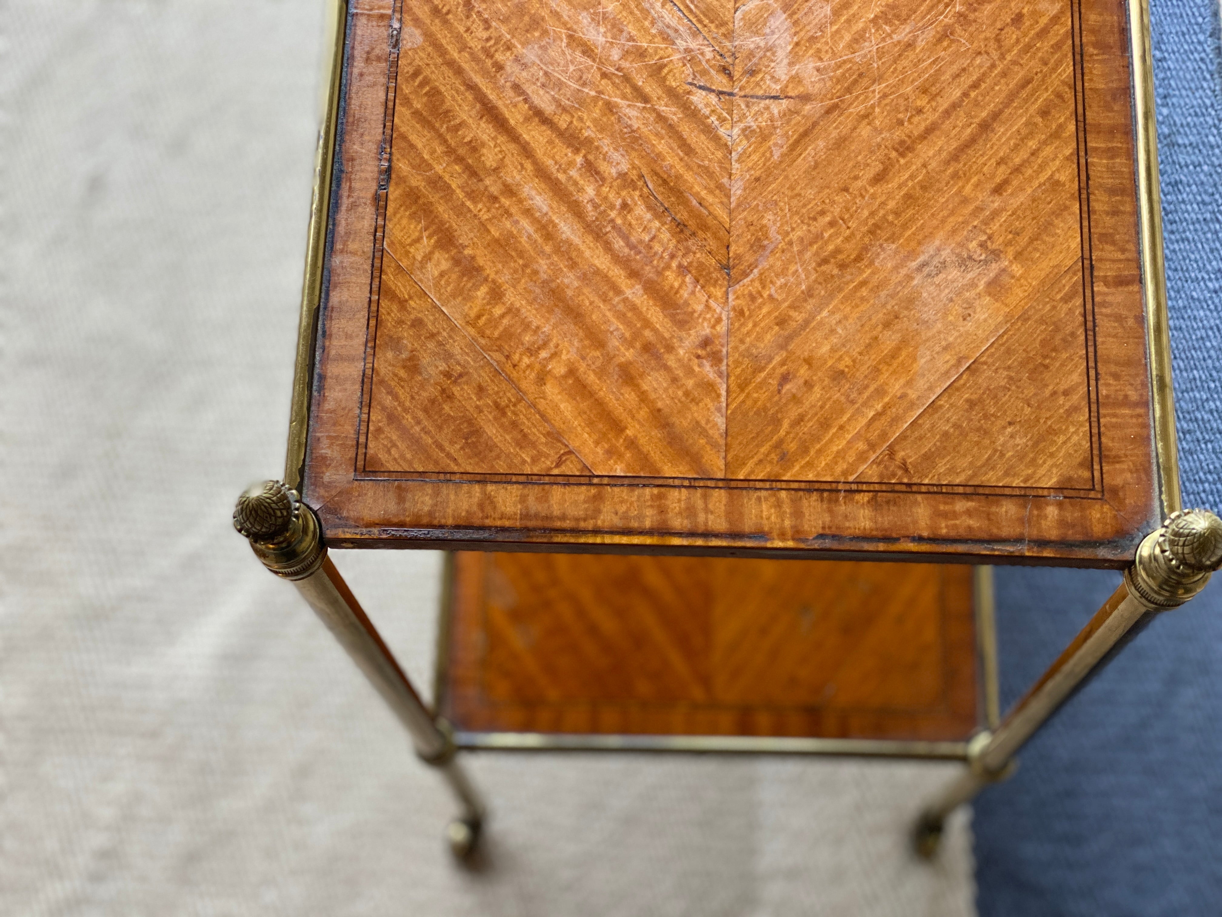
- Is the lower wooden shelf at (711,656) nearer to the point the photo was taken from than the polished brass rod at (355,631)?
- no
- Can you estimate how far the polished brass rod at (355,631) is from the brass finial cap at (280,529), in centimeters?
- approximately 9.5 centimeters
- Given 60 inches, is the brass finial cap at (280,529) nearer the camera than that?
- yes
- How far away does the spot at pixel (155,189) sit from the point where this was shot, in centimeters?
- approximately 122.3 centimeters
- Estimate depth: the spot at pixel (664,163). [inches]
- approximately 31.5 inches
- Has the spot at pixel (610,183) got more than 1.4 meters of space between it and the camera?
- no
